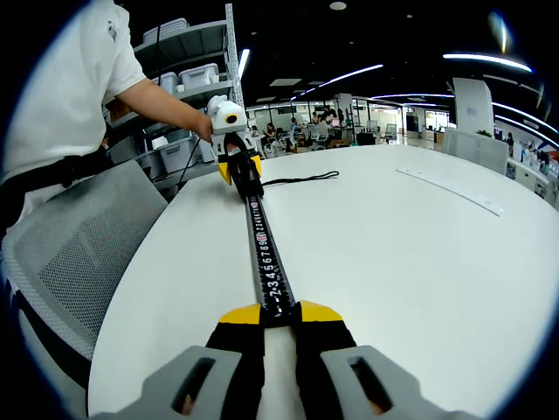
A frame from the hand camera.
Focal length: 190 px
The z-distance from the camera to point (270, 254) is 17.0 centimetres.
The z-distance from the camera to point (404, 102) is 462.3 centimetres.
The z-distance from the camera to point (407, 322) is 9.1 centimetres.
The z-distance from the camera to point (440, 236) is 15.8 centimetres.
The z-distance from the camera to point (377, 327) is 9.6 centimetres.
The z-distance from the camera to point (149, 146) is 236.7 centimetres.
